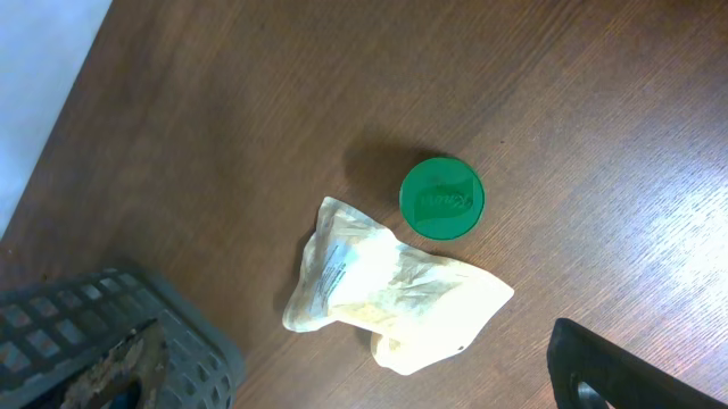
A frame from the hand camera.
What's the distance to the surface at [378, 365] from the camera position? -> I'd say 40.9 cm.
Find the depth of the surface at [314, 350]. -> Estimated at 42.7 cm.
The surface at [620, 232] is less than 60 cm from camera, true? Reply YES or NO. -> YES
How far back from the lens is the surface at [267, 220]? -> I'd estimate 41.7 cm.
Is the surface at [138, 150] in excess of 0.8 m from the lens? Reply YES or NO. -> NO
